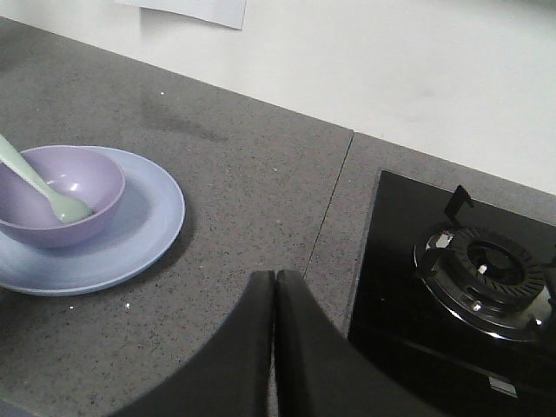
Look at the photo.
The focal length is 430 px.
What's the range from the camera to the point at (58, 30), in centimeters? 80.7 centimeters
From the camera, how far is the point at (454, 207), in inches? 22.4 inches
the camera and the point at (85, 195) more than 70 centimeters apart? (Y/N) N
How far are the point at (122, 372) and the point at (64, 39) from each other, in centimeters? 68.5 centimeters
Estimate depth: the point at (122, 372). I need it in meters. 0.357 meters
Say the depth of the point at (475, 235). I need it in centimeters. 52.9 centimeters
